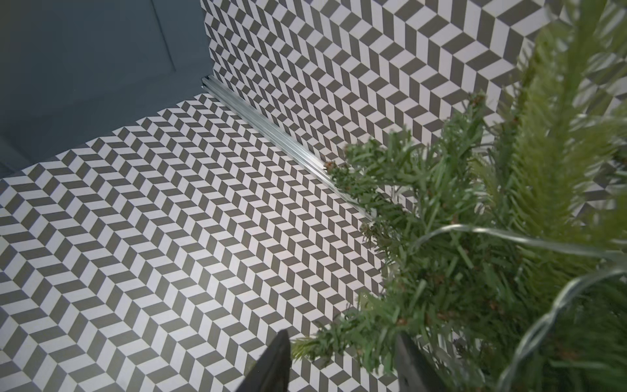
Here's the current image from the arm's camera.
range to pixel (411, 38)	32 cm
pixel (297, 288) distance from lens	43 cm
pixel (63, 351) range from camera	30 cm
pixel (317, 295) range from camera	43 cm
pixel (221, 21) camera distance	49 cm
